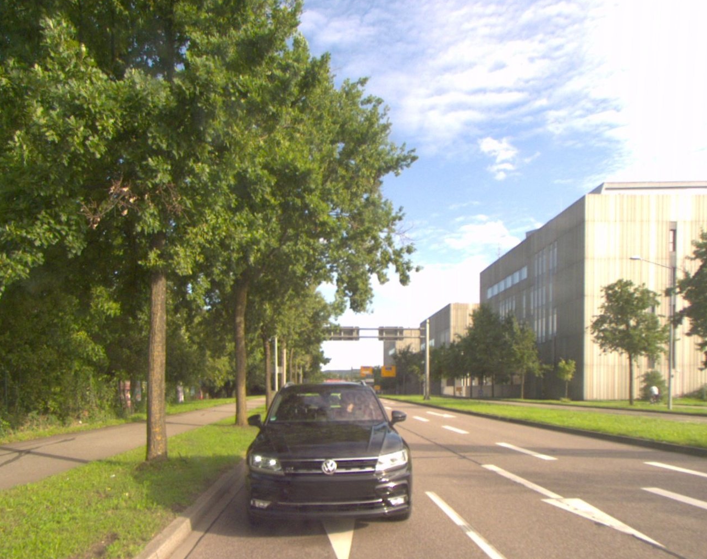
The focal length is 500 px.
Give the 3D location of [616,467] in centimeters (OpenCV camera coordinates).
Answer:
(510, 365, 961)

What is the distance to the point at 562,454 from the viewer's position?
11343 mm

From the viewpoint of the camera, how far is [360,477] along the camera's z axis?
4792 millimetres

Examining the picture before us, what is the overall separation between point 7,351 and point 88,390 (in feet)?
15.9

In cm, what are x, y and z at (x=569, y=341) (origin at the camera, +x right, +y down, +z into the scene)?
(2595, 789, 6285)

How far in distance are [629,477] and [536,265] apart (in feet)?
228

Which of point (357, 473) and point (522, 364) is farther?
point (522, 364)

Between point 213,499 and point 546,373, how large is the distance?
68.2 m

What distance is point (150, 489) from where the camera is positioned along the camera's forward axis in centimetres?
678

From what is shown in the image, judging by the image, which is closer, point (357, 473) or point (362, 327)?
point (357, 473)

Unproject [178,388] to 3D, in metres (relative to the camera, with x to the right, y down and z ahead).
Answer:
(-16.08, 9.81, 43.61)

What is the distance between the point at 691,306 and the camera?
104 feet

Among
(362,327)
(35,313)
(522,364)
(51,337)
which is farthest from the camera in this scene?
(522,364)

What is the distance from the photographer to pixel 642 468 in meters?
9.40

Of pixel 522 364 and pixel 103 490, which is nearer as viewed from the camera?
pixel 103 490

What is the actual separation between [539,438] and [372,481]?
1172cm

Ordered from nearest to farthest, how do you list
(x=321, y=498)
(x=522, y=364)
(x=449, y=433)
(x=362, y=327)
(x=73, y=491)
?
(x=321, y=498)
(x=73, y=491)
(x=449, y=433)
(x=362, y=327)
(x=522, y=364)

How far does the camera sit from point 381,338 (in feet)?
145

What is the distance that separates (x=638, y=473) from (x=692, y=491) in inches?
56.6

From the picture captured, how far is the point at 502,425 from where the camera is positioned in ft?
63.6

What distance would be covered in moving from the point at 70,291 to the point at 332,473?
916 centimetres

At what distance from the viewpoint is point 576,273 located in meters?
63.2

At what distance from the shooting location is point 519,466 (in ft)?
32.1
